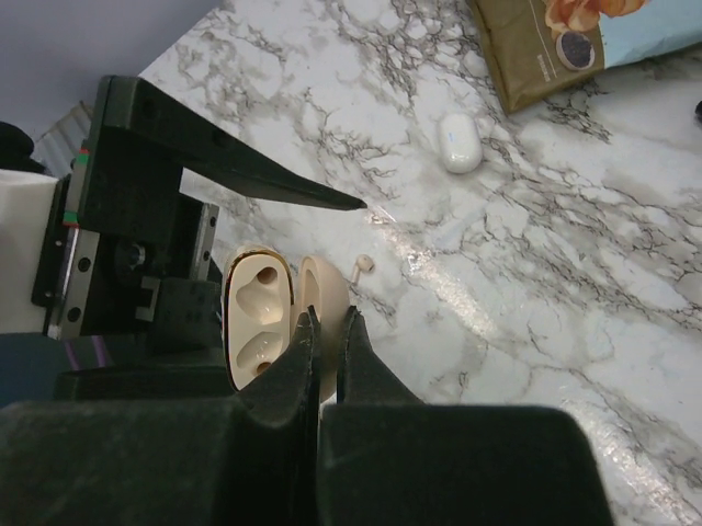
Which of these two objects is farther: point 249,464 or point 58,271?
point 58,271

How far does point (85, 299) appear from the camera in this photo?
17.1 cm

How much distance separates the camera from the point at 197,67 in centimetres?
60.5

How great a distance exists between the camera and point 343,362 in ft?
0.323

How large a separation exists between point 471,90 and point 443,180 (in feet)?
0.366

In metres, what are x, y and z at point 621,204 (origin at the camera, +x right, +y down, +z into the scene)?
(0.241, -0.055, 0.384)

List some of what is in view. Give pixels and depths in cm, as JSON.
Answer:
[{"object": "charging case", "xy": [255, 318], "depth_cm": 14.7}, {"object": "desk", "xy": [570, 285], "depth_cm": 37.5}, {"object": "earbud", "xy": [365, 262], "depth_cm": 42.7}]

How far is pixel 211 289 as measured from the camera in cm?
24.2

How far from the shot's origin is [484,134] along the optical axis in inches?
17.49

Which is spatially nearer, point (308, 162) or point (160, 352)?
point (160, 352)

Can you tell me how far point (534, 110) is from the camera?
17.20 inches

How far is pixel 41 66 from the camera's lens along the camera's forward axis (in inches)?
23.16

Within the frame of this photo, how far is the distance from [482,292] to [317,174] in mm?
223

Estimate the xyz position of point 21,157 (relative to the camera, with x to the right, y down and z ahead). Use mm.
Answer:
(-194, -63, 248)

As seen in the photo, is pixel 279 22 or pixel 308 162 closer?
pixel 308 162

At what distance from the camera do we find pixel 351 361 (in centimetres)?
9.8

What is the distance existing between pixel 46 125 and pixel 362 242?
551 mm

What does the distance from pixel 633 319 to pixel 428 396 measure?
18.2cm
